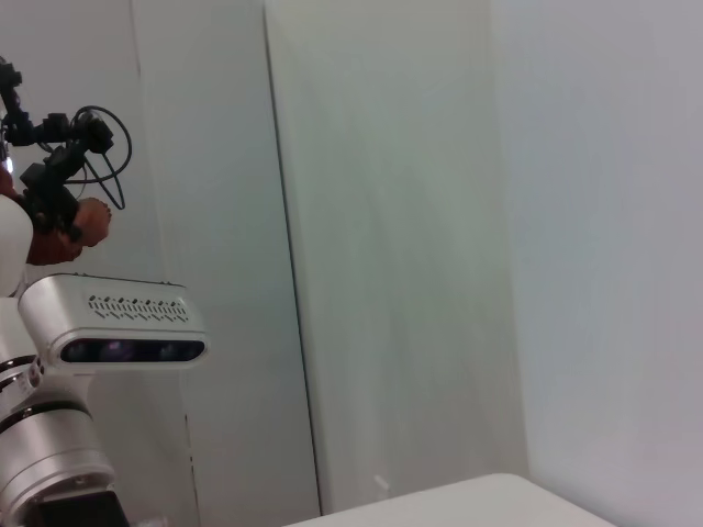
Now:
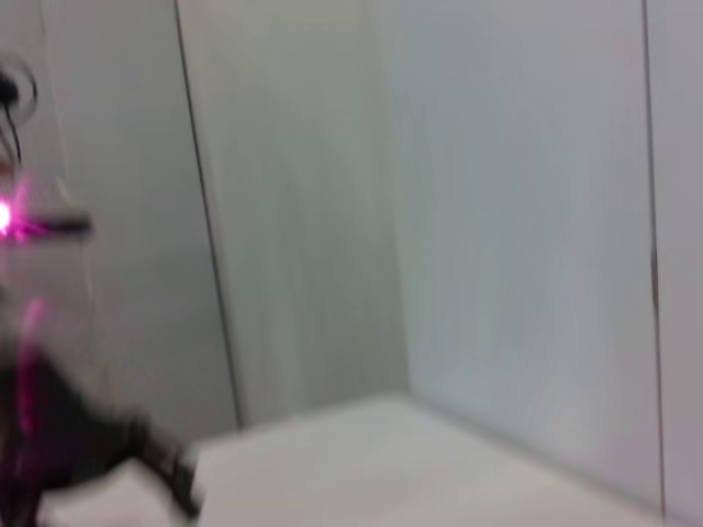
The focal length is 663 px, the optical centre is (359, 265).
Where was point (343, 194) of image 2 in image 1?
[438, 220]
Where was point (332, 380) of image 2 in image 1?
[424, 419]
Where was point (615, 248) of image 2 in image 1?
out of view
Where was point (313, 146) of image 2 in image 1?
[406, 170]
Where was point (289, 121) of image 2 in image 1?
[380, 145]
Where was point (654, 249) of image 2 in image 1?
out of view
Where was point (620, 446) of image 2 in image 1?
out of view
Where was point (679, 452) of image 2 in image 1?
out of view
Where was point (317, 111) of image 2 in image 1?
[411, 133]
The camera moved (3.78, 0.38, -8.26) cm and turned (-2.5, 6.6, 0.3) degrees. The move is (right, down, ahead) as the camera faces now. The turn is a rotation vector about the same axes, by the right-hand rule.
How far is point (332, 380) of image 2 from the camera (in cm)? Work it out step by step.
Same point in image 1: (424, 419)
Lens distortion: small
Corrected for the turn = (424, 419) rotated by (2.5, -6.6, -0.3) degrees = (348, 388)
Parallax in x = 348 − 332 = 16 px
Pixels from centre = 348 − 359 = -11 px
Depth = (focal length × move right − pixels from centre × move ahead) / parallax = (663 × 3.78 − (-11) × (-8.26)) / 16 = (2506.14 − 90.86) / 16 = 2415.28 / 16 = 151.0 cm
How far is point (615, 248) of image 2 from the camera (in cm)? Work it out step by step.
Same point in image 1: out of view, so can't triangulate
Estimated depth ≈ 55.8 cm
